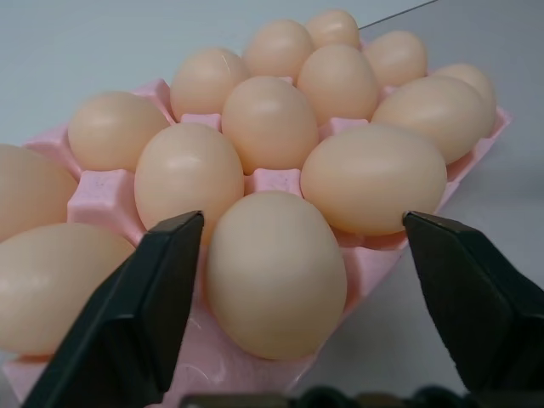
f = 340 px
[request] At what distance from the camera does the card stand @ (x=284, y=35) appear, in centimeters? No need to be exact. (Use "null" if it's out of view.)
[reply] null
